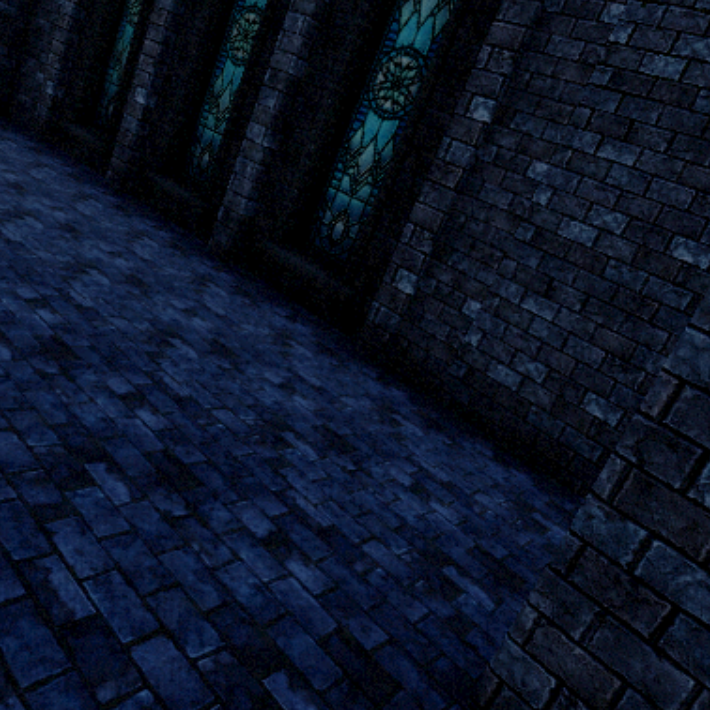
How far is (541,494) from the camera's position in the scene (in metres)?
5.31

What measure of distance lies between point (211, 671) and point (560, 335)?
14.5 ft

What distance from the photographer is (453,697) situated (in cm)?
275

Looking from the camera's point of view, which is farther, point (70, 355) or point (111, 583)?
point (70, 355)

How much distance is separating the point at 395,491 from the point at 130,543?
200 centimetres

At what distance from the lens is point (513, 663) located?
2605mm

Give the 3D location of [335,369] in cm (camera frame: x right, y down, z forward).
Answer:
(-20, 14, 618)

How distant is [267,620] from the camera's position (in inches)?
107

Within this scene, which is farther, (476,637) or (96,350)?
(96,350)

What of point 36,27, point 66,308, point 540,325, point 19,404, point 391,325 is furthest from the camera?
point 36,27

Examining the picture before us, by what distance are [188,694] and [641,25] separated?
19.9 ft

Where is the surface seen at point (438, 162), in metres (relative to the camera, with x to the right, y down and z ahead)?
(0.90, -2.08, 6.41)

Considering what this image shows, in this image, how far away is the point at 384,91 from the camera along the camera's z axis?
742 centimetres

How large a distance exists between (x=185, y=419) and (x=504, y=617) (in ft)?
7.63

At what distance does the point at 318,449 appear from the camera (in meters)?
4.42

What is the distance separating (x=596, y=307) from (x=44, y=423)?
15.1 feet

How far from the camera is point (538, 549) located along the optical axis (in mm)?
4360

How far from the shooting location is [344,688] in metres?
2.56

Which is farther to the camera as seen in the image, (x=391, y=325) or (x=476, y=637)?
(x=391, y=325)

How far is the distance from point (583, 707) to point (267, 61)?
27.3ft

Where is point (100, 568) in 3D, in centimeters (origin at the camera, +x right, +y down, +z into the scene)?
(-110, 91, 262)

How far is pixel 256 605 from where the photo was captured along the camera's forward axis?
278cm

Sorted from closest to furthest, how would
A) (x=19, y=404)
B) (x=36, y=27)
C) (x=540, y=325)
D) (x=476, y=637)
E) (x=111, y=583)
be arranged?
(x=111, y=583) < (x=476, y=637) < (x=19, y=404) < (x=540, y=325) < (x=36, y=27)
